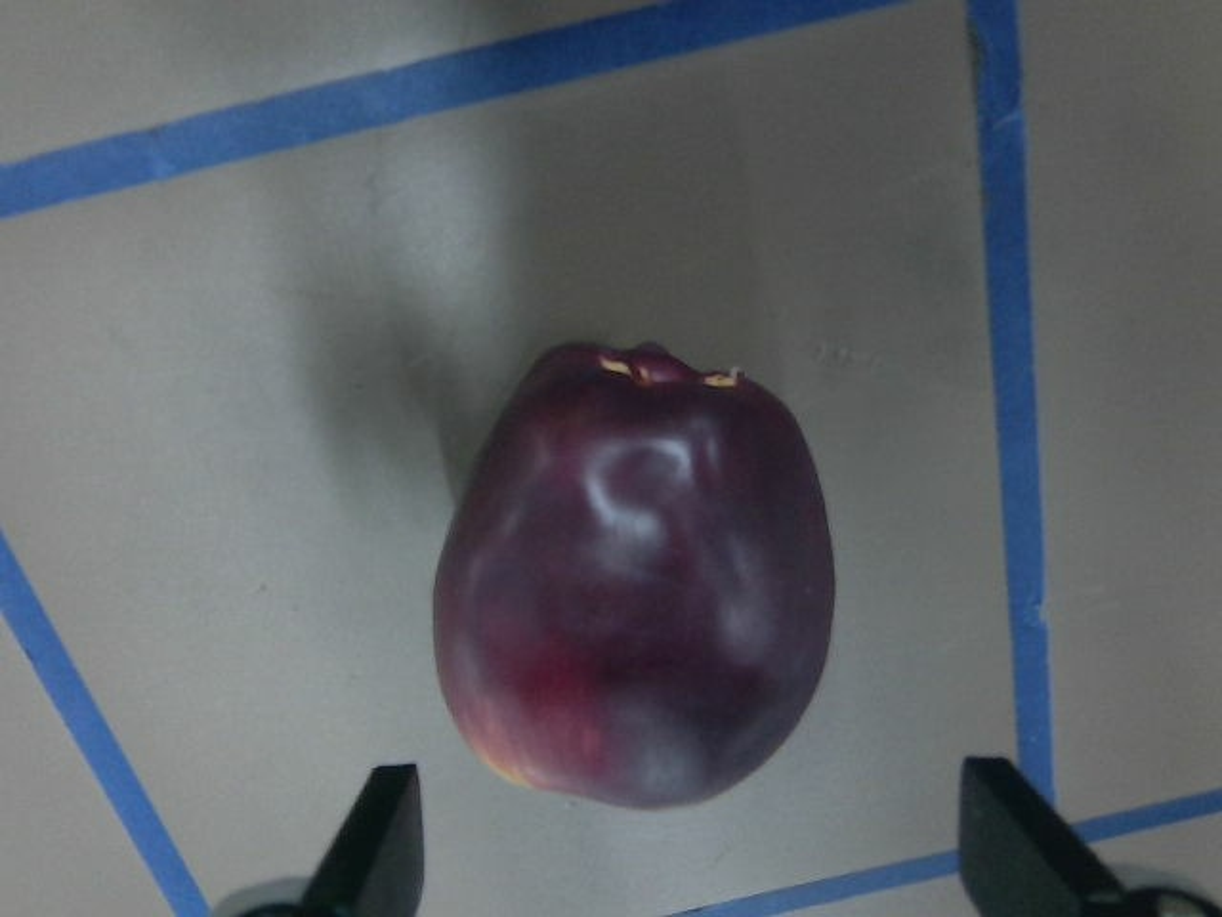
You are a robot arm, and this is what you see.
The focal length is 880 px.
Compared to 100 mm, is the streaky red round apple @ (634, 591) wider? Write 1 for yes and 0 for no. 0
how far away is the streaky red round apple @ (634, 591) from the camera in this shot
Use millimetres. It's about 162 mm away.
